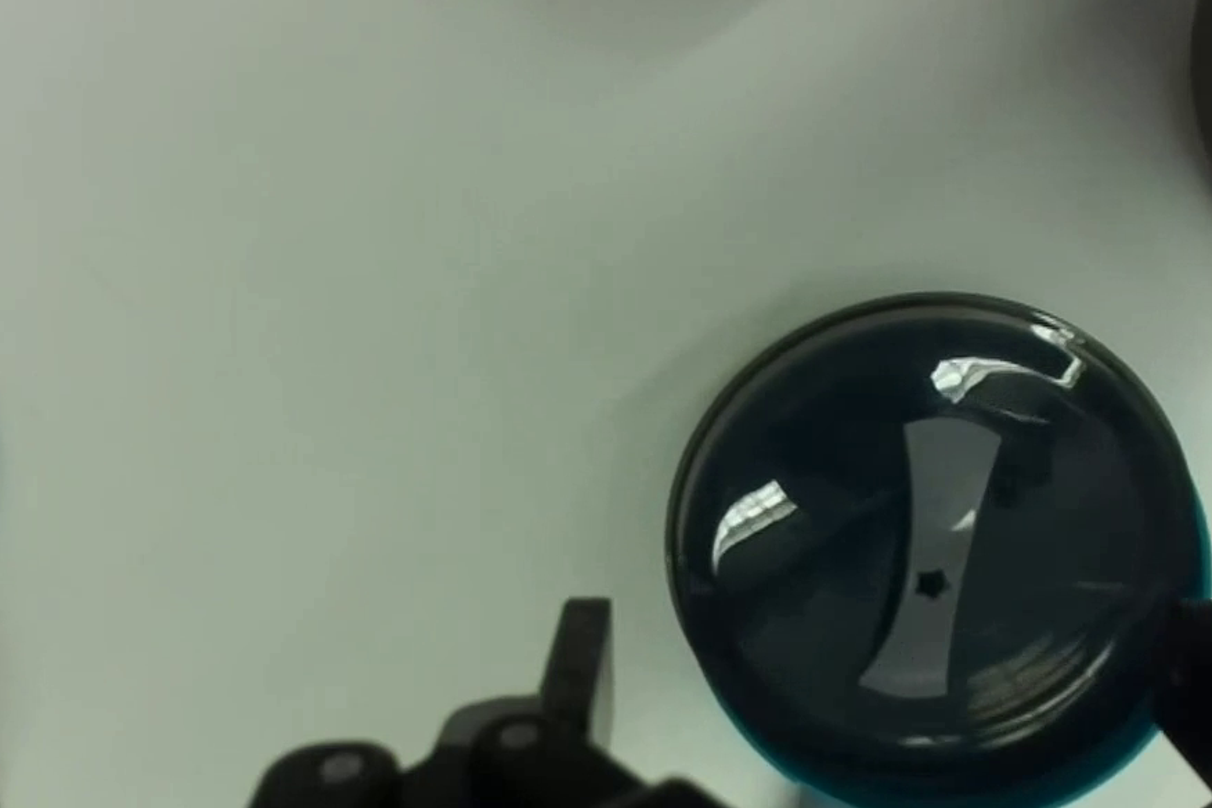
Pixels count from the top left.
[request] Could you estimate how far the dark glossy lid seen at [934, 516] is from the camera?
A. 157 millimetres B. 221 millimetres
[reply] B
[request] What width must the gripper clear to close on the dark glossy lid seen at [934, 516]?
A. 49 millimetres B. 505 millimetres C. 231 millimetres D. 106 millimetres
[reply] D
